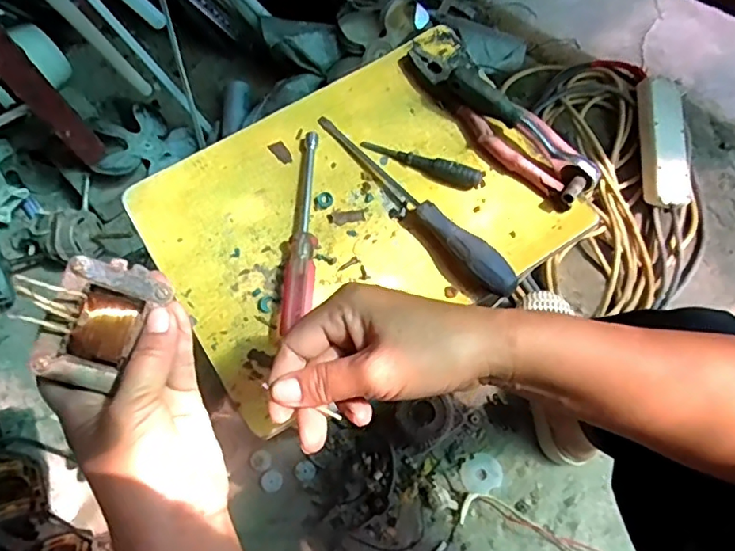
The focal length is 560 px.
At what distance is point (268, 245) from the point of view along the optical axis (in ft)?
1.492

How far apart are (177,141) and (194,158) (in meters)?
0.517

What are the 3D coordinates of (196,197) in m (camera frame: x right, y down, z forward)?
(-0.141, -0.064, 0.461)

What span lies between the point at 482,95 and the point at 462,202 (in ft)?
0.296

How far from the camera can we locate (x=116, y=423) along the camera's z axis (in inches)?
10.61

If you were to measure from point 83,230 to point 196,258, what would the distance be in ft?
1.645

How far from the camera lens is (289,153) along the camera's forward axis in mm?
479

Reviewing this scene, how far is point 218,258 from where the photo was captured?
44.9 centimetres

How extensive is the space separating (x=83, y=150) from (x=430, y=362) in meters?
0.736

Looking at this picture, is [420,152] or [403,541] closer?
[420,152]

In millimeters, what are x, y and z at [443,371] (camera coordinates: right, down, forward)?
(39, 49, 287)

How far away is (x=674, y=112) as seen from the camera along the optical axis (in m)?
0.954

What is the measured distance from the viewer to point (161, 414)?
0.284 meters

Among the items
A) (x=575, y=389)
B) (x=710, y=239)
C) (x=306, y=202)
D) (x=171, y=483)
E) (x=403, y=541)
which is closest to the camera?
(x=171, y=483)

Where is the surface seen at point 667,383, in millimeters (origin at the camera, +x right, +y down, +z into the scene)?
(161, 58, 299)

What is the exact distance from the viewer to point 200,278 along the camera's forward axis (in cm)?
44.3

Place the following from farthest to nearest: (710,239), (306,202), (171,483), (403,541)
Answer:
(710,239) → (403,541) → (306,202) → (171,483)

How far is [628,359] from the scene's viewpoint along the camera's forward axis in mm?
301

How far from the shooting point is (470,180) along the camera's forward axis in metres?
0.469

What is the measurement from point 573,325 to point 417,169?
223 millimetres

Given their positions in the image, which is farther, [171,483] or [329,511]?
[329,511]

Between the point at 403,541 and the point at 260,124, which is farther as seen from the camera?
the point at 403,541

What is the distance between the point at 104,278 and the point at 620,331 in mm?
286
